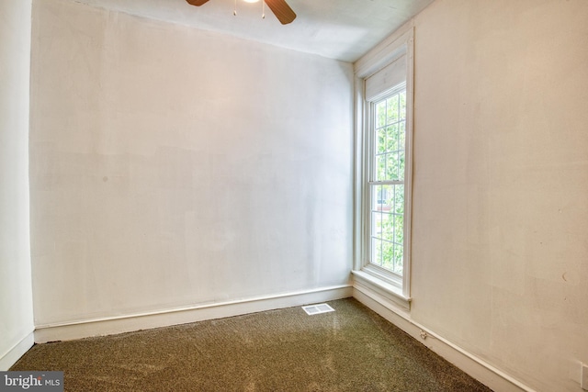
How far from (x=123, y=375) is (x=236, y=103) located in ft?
7.29

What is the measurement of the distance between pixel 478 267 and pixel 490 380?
25.9 inches

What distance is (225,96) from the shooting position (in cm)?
251

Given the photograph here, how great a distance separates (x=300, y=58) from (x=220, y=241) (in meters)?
1.98

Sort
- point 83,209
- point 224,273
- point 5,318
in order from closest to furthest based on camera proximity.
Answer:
point 5,318, point 83,209, point 224,273

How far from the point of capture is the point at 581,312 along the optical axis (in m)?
1.28

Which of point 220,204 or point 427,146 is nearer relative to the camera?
point 427,146

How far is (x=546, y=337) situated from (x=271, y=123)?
2438 mm

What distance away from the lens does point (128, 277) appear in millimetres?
2236

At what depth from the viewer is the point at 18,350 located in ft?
6.04

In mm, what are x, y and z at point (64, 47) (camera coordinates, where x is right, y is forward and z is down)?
(-1716, 2045, -1114)

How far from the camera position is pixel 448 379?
1.70 meters

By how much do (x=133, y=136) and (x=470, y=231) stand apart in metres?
2.60

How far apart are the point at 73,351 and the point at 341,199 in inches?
101

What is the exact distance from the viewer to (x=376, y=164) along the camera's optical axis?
115 inches

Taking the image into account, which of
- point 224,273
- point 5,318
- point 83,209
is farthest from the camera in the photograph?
point 224,273

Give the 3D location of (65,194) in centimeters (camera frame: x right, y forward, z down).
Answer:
(-173, 206, -1)

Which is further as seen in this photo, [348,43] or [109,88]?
[348,43]

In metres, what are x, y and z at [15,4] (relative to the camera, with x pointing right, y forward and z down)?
(-1.87, 1.83, -1.29)

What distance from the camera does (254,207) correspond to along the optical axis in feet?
8.61

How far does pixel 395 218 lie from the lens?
2.63 meters

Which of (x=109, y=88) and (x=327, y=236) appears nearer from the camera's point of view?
(x=109, y=88)

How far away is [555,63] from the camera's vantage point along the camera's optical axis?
1364 mm
